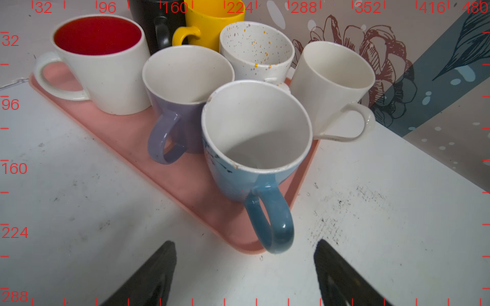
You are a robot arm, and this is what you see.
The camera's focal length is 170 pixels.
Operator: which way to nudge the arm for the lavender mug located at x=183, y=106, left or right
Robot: Left
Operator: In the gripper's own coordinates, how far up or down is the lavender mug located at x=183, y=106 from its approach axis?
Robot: 5.2 cm up
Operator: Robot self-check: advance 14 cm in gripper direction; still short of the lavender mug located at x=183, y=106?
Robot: Nope
